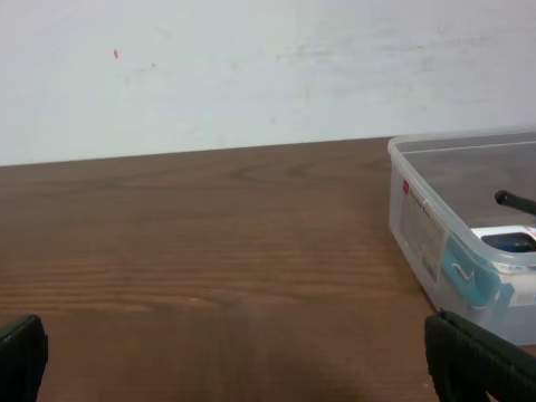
How far am I from the container at x=529, y=295, measured at the fingertips? No need to be exact. Reply in plain English. -> Estimated at 226 millimeters.
